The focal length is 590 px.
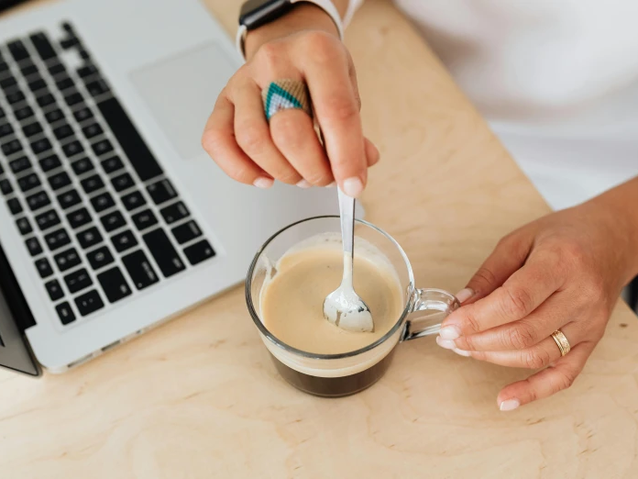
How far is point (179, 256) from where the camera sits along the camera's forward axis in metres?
0.58

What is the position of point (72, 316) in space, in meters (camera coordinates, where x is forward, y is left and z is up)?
(0.56, 0.23, -0.07)

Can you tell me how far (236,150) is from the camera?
481 mm

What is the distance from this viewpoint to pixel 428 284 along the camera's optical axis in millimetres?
573

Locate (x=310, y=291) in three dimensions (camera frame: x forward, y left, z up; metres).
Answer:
(0.53, 0.01, -0.05)

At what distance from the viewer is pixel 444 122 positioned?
2.21 feet

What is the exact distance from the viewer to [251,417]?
519mm

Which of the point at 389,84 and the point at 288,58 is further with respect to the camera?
the point at 389,84

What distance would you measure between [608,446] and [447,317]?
0.17m

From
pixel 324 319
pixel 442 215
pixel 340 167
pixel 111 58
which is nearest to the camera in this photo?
pixel 340 167

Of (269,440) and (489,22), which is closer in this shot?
(269,440)

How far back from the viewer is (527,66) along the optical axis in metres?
0.77

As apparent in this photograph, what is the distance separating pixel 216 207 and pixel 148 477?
0.26m

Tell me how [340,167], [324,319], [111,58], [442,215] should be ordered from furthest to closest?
[111,58] > [442,215] > [324,319] > [340,167]

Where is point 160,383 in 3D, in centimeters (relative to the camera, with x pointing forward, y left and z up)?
(54, 14, -13)

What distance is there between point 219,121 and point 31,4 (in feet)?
1.58

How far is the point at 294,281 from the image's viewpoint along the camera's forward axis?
54cm

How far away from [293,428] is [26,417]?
0.24 metres

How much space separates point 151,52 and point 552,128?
548 mm

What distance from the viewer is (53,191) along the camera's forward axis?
645 millimetres

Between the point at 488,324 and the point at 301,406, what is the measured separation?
0.58ft

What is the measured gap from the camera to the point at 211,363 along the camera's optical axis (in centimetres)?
55

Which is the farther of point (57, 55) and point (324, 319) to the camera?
point (57, 55)
